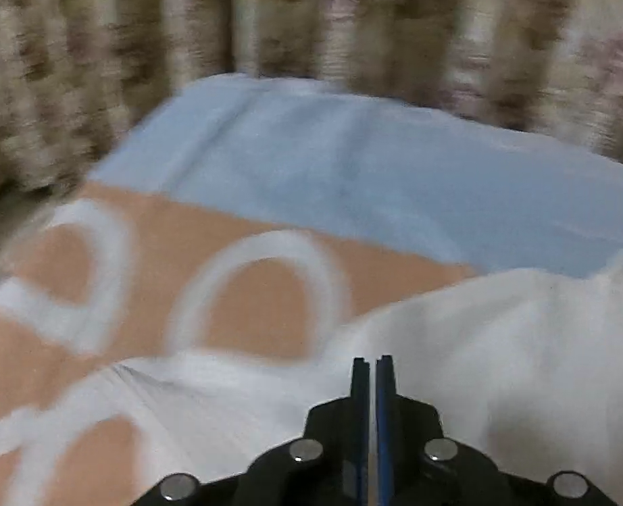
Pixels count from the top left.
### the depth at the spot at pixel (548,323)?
24.9 cm, roughly.

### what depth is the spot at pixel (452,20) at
I'd say 57.9 cm.

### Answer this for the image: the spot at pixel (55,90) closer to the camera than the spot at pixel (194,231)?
No

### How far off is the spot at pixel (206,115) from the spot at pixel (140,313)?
~23.3 cm

